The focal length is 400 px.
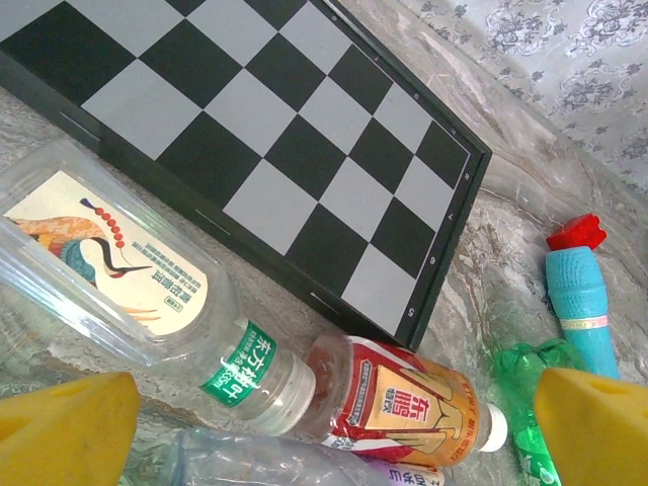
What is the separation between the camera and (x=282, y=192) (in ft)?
0.721

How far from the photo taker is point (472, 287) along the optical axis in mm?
327

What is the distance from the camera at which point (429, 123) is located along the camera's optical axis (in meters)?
0.290

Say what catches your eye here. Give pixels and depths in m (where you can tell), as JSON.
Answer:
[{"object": "clear bird-labelled bottle", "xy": [116, 268]}, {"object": "orange-labelled bottle", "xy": [425, 400], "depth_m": 0.209}]

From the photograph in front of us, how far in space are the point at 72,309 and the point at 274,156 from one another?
0.407ft

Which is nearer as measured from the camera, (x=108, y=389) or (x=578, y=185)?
(x=108, y=389)

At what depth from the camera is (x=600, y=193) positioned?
0.463 m

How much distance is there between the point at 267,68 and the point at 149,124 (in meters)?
0.080

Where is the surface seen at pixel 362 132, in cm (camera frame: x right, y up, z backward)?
(2.2, 7.2, -25.7)

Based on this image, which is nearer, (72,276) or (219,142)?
(72,276)

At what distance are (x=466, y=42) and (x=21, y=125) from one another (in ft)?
1.317

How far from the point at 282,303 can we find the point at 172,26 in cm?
16.7

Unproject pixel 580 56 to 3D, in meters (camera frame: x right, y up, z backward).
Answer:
(0.257, 0.191, -0.400)

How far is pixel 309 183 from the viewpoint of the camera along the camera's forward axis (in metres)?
0.229

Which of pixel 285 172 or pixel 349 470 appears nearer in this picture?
pixel 349 470

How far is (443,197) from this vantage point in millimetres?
278

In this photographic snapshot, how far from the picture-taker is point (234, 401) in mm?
184

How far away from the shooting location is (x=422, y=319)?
24.1 centimetres
